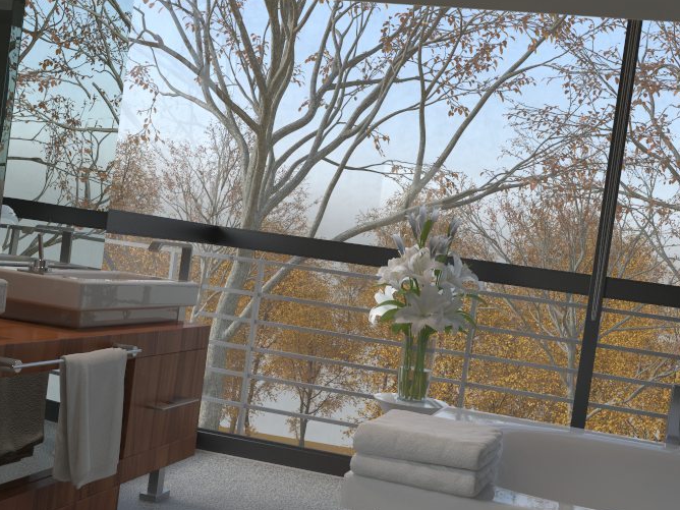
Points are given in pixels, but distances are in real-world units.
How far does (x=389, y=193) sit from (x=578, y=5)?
2.63 meters

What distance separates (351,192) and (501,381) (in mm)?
44306

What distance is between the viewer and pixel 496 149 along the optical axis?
5991 mm

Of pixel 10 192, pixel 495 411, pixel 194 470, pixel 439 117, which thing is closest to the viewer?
pixel 10 192

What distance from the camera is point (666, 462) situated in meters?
3.02

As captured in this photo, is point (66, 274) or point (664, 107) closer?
point (66, 274)

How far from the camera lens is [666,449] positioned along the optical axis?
10.1 feet

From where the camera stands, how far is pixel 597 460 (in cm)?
307

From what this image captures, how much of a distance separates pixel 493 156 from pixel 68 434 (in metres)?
4.18

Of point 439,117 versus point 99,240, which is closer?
point 99,240

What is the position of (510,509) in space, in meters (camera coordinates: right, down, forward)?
(0.40, 0.59, 2.05)

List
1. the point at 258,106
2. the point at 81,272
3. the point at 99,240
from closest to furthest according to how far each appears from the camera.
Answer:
the point at 81,272
the point at 99,240
the point at 258,106

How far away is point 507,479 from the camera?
9.88 feet

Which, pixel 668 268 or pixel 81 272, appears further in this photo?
pixel 668 268

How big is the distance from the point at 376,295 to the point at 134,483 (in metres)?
1.23

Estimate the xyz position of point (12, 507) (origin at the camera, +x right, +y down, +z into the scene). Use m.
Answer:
(-0.83, 0.64, 2.33)

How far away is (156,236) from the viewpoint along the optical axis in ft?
12.7

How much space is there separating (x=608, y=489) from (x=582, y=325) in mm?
33631

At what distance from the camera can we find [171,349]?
305cm

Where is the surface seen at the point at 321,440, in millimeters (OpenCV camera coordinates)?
(-128, 1274, 6174)

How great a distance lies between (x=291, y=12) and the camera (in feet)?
61.7

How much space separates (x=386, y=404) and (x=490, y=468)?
1.34 meters

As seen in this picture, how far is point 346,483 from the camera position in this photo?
2.17m
